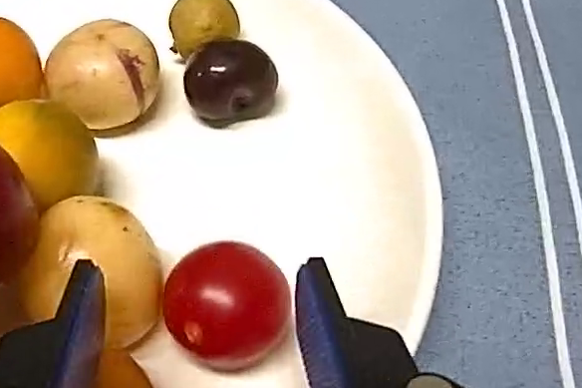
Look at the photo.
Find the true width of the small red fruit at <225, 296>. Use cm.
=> approximately 3.0 cm
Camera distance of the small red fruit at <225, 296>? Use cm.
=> approximately 13.6 cm
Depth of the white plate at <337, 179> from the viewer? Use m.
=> approximately 0.181 m
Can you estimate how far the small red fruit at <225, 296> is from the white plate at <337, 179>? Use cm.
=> approximately 6.2 cm
